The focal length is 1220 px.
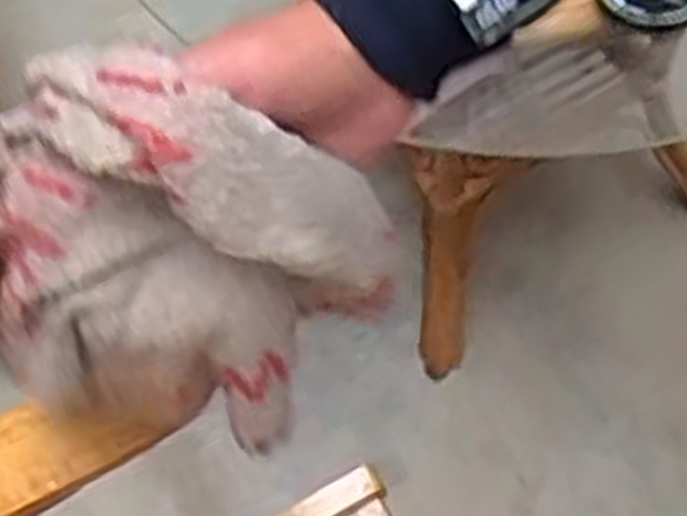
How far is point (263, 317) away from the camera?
0.561 metres

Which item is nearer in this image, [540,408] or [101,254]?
[101,254]

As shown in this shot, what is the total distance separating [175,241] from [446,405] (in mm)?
904

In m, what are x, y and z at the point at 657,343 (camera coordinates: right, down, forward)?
(0.363, 0.098, 1.428)

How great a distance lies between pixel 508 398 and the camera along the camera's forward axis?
141.0 centimetres

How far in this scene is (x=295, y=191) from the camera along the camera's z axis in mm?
515

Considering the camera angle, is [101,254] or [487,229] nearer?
[101,254]

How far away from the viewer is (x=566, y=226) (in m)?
1.492

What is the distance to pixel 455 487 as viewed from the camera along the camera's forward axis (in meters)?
1.369

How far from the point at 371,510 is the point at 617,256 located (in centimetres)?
63.4

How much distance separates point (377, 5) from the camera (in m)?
0.508

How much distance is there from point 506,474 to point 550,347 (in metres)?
0.164

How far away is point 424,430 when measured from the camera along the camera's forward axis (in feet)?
4.576

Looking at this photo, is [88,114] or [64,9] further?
[64,9]

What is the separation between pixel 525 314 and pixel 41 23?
0.785 metres

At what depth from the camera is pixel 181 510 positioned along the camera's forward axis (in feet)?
4.368

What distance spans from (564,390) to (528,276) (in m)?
0.144

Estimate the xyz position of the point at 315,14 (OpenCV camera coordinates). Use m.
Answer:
(-0.012, -0.102, 0.504)

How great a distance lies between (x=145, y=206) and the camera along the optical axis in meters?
0.525

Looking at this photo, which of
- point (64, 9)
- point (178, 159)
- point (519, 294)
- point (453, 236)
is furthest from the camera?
point (64, 9)

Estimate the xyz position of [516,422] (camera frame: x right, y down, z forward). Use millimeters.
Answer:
(195, 185, 1395)

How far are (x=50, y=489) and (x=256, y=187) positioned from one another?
0.340 metres

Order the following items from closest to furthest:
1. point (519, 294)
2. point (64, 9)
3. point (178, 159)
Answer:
point (178, 159) < point (519, 294) < point (64, 9)
